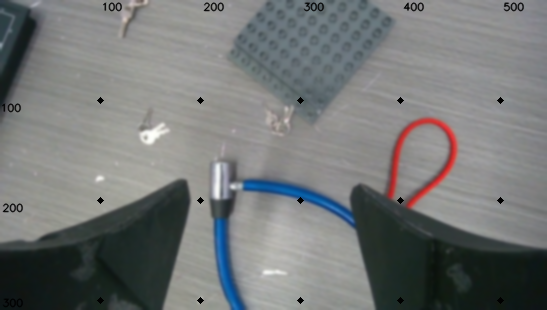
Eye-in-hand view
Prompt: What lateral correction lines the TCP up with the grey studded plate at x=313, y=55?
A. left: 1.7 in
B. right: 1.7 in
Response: B

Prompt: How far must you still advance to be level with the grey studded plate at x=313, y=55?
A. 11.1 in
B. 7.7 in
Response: B

